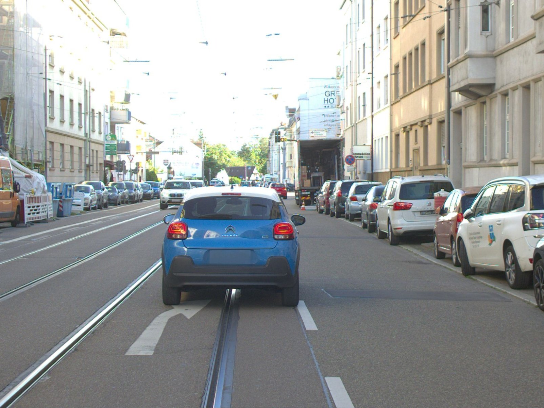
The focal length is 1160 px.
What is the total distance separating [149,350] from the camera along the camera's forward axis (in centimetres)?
1070

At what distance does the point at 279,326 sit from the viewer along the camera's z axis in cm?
1278

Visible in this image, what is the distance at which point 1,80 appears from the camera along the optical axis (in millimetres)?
45594

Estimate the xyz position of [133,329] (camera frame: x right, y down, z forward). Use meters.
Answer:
(-1.45, 1.31, 12.24)

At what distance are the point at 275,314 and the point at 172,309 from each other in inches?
48.8

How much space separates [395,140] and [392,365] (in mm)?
54937

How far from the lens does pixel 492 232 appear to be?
1862 cm

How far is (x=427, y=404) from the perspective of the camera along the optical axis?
8.26 m

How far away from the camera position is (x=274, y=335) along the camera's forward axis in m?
11.8

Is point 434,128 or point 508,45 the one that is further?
point 434,128

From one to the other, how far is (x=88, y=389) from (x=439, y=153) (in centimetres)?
4089

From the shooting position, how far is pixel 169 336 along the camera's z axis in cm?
1164

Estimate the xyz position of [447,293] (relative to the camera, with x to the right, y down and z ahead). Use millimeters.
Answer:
(2572, 1305, 17058)

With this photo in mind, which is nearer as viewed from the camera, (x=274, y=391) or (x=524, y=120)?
(x=274, y=391)

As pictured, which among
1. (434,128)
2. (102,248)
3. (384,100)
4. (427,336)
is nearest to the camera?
(427,336)

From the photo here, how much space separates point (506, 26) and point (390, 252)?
37.8ft

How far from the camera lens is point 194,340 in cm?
1136

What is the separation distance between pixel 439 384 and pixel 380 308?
5.70 m

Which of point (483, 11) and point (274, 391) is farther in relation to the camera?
point (483, 11)

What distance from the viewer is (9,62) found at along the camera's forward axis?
150ft

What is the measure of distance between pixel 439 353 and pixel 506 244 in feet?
23.7

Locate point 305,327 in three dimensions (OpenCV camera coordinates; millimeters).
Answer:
(362, 1320, 12501)

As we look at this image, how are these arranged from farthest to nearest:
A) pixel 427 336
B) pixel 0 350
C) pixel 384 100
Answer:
pixel 384 100, pixel 427 336, pixel 0 350
